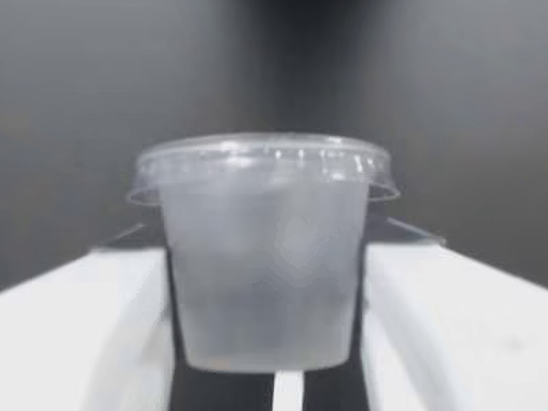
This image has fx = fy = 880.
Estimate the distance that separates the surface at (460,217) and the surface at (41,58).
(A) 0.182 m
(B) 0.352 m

(A) 0.182 m

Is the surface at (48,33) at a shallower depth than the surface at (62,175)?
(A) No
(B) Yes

(A) No

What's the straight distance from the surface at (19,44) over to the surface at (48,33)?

0.013 m

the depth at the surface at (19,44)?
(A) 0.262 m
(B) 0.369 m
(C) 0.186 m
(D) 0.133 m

(B) 0.369 m

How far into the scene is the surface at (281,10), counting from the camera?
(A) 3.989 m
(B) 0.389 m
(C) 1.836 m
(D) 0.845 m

(B) 0.389 m

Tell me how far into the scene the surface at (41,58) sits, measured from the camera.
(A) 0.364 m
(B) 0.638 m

(A) 0.364 m

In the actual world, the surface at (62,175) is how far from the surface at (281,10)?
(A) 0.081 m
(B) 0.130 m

(B) 0.130 m

